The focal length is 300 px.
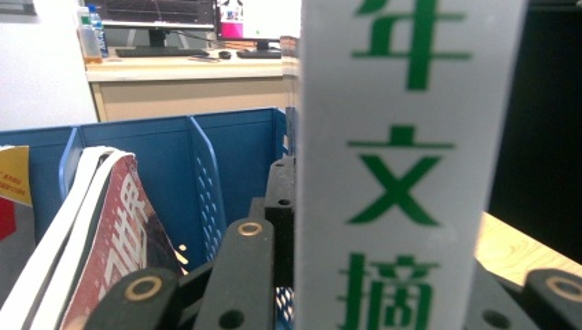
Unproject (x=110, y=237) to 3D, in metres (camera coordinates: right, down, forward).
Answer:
(-0.091, 0.037, 0.149)

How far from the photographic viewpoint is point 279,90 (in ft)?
5.081

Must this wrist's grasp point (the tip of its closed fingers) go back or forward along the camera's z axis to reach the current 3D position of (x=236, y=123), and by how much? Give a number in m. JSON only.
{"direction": "forward", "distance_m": 0.166}

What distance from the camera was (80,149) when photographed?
0.688 ft

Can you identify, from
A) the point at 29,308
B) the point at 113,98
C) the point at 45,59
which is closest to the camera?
the point at 29,308

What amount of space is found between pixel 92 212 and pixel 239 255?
0.121 meters

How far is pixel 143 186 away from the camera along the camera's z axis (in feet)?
0.845

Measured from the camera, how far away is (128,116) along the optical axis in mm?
1294

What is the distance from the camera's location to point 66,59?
1.111 meters

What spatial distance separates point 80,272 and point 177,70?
4.331 ft

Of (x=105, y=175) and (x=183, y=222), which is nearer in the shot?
(x=105, y=175)

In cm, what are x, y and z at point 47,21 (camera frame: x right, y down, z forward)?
(-86.2, -50.5, 104.4)

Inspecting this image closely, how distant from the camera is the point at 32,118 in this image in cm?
112.9

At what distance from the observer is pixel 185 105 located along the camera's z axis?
137.0cm

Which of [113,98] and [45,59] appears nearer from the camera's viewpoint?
[45,59]

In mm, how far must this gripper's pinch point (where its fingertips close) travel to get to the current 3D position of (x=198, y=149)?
154

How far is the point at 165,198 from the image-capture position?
0.893 feet

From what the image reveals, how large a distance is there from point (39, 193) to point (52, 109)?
1212 mm

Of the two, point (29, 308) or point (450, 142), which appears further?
point (29, 308)

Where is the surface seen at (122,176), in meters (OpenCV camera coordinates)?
(-0.115, 0.009, 0.203)

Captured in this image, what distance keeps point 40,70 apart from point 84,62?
143 mm

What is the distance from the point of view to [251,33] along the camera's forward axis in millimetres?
1718

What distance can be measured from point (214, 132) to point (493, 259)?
523 mm

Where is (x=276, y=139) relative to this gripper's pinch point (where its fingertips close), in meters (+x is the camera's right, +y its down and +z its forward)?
(-0.025, -0.031, 0.185)

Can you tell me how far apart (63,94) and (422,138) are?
1453 millimetres

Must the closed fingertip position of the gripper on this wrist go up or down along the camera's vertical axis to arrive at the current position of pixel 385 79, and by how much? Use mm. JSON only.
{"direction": "up", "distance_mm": 18}

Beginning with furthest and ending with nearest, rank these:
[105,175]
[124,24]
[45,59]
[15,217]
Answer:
[124,24]
[45,59]
[15,217]
[105,175]
